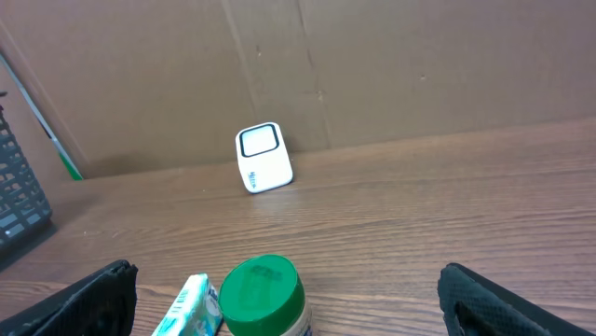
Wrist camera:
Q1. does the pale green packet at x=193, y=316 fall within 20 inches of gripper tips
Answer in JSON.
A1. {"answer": true}

